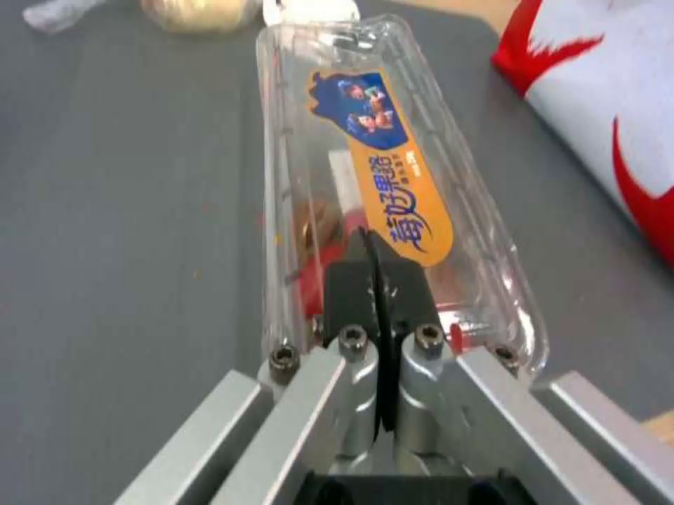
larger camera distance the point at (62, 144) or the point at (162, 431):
point at (62, 144)
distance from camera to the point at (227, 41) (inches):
10.0
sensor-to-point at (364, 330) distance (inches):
3.7
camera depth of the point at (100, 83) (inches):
7.8
